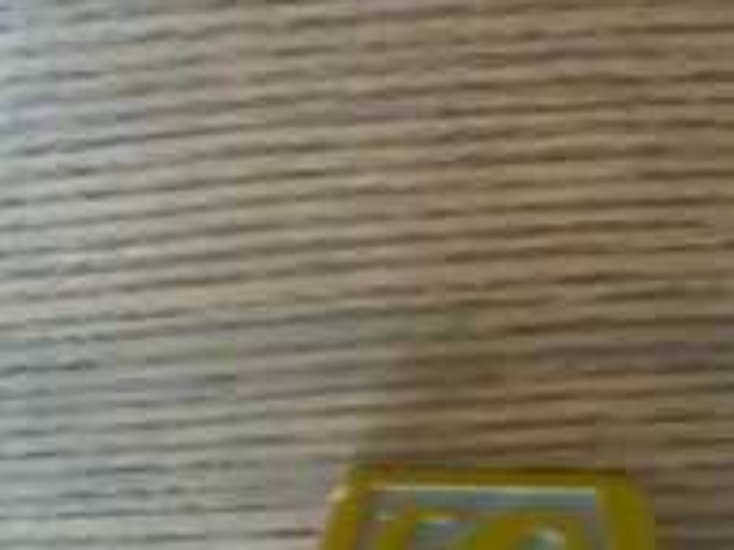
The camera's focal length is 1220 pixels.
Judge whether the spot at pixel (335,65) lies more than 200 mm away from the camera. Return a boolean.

false

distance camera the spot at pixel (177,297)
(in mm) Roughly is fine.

120

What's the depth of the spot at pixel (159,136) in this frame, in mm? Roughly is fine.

116

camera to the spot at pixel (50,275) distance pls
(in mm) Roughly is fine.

121

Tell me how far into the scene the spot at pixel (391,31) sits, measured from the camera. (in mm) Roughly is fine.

111

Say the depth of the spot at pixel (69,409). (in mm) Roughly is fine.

125

